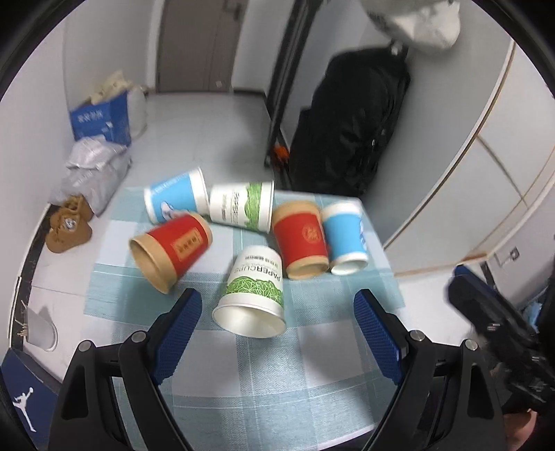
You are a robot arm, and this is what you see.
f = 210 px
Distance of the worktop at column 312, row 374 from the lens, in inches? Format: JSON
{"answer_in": 7.6}
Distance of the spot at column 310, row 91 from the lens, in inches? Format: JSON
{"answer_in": 32.8}
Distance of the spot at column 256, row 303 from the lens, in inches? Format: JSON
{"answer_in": 6.6}
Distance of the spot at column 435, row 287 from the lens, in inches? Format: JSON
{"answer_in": 32.9}
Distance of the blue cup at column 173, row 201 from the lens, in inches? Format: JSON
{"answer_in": 9.5}
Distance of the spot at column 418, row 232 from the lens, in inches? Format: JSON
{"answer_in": 18.0}
